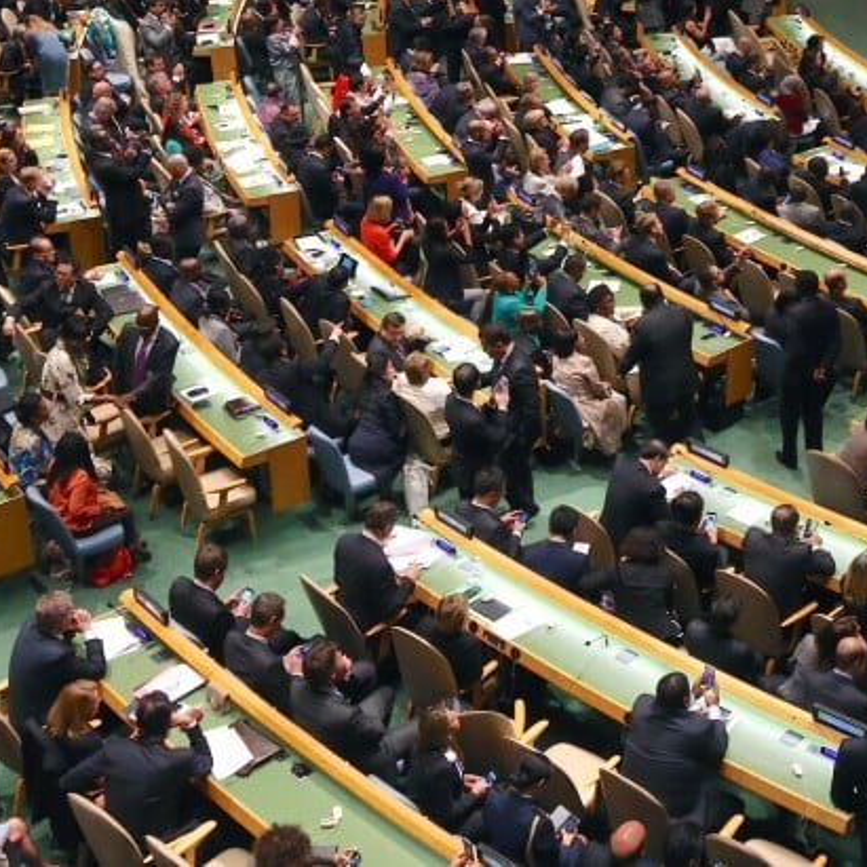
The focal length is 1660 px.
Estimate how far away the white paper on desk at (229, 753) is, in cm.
800.0
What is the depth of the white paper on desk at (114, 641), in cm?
895.3
